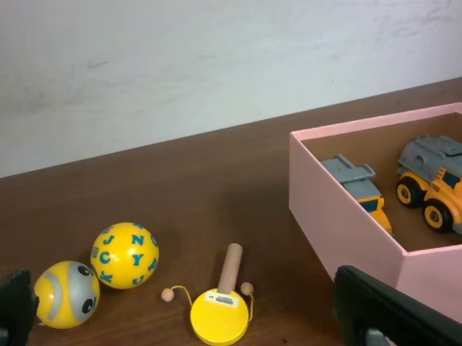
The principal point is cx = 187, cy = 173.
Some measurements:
Q: I need the 3D location of the face ball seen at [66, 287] in the camera's coordinate frame (x right, y down, z forward). What is it in cm?
A: (-10.1, 9.6, 26.1)
Q: With x right, y down, z forward as the camera axes, give the position of the truck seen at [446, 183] relative to the gripper's fingertips in cm.
A: (25.0, -2.5, 20.1)
